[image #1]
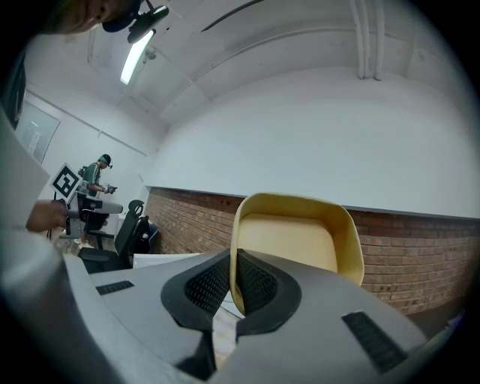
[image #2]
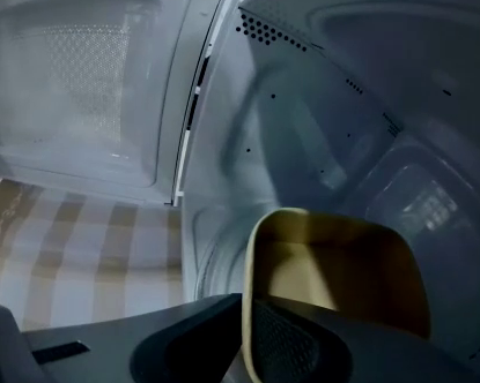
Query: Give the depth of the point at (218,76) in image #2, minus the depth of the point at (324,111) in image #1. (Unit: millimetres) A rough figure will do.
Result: -528 mm
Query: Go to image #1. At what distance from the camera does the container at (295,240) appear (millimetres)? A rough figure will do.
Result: approximately 139 mm
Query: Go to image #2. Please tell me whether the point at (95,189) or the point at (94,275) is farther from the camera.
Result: the point at (95,189)
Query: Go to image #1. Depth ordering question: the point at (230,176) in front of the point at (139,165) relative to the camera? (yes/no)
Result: yes
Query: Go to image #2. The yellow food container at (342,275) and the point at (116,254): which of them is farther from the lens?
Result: the point at (116,254)
